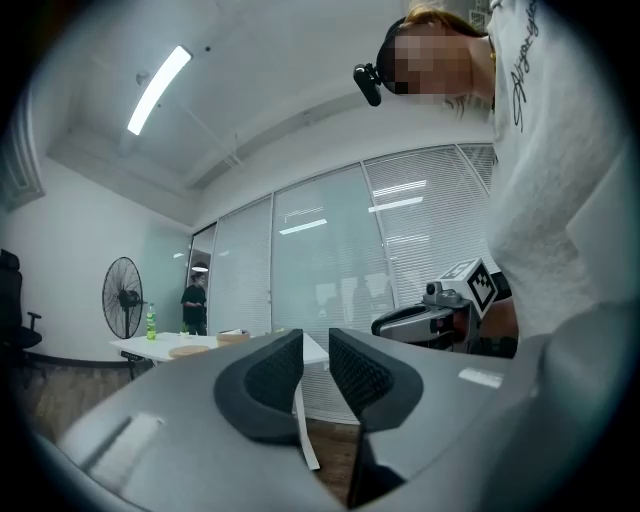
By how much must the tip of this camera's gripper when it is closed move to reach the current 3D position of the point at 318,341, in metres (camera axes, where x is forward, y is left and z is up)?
(1.021, 0.025, -0.649)

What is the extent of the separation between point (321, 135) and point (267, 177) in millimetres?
958

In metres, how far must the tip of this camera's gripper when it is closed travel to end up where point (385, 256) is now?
1.12

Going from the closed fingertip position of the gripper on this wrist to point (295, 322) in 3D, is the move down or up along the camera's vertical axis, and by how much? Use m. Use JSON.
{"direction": "down", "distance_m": 0.533}

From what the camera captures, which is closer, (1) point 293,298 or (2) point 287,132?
(1) point 293,298

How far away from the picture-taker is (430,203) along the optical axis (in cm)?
108.5

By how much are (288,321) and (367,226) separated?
108.3 centimetres

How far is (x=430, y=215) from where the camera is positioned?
1.06m

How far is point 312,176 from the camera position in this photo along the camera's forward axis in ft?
5.22

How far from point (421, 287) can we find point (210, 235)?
2.88 meters

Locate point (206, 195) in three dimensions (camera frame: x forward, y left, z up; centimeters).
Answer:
(256.2, 235.9, 124.6)

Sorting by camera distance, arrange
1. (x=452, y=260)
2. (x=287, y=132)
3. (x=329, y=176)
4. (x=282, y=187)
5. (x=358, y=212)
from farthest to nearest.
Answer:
(x=287, y=132) → (x=282, y=187) → (x=329, y=176) → (x=358, y=212) → (x=452, y=260)

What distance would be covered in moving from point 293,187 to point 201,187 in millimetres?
2623

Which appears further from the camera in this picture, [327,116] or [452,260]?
[327,116]

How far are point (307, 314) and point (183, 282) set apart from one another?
249.6cm

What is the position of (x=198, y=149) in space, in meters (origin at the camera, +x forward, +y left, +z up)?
(1.843, 2.102, 1.831)

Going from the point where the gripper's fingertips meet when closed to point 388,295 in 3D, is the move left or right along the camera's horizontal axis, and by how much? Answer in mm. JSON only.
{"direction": "right", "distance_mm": 494}

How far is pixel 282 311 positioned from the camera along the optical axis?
1.31 meters

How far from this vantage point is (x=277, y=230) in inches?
62.18

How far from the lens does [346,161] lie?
1493 millimetres

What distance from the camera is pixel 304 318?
4.017ft

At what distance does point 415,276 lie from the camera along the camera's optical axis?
1.00 meters

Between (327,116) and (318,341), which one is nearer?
(318,341)

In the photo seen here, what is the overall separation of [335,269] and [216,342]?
1.03 metres

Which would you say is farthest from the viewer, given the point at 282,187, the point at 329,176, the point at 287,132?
the point at 287,132

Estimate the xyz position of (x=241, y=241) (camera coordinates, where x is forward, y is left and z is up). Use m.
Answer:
(1.765, 0.994, 0.177)

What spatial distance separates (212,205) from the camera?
2310 mm
